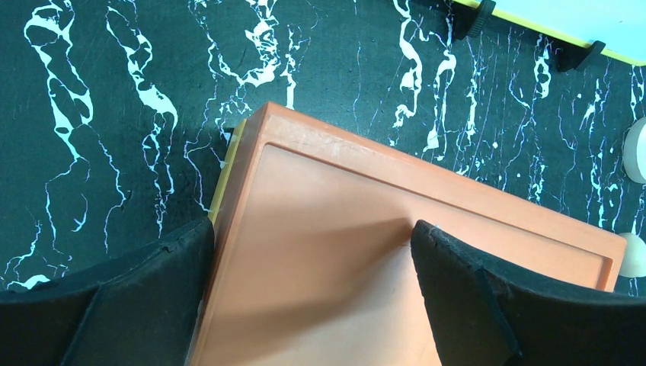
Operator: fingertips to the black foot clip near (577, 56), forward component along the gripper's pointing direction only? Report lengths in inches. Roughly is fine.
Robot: 10 in
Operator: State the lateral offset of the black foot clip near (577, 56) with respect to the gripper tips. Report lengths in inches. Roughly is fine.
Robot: right 11 in
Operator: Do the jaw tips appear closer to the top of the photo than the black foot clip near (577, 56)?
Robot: no
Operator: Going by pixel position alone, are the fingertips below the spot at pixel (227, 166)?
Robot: yes
